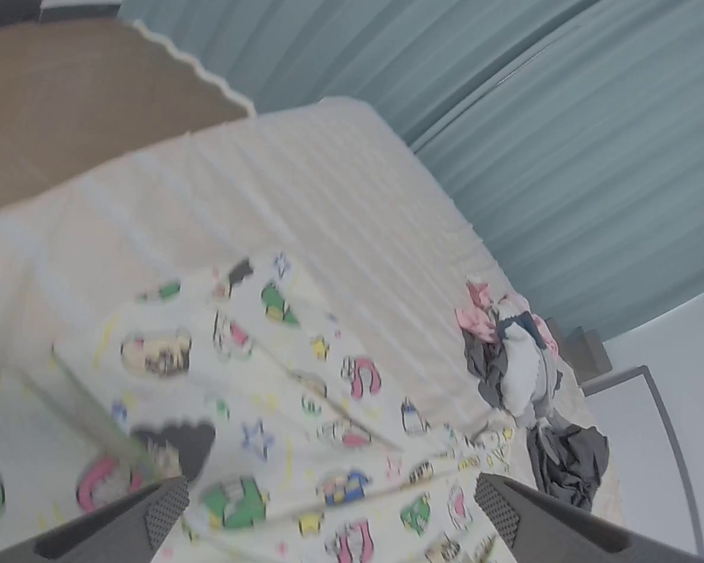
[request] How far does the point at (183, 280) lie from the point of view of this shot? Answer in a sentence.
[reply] The point at (183, 280) is at a depth of 22.7 cm.
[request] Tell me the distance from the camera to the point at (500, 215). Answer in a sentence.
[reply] Measured from the camera, the point at (500, 215) is 144.6 cm away.
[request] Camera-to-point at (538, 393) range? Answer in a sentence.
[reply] The z-distance from the camera to the point at (538, 393) is 57.0 cm.
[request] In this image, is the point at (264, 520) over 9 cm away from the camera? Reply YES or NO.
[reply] YES.
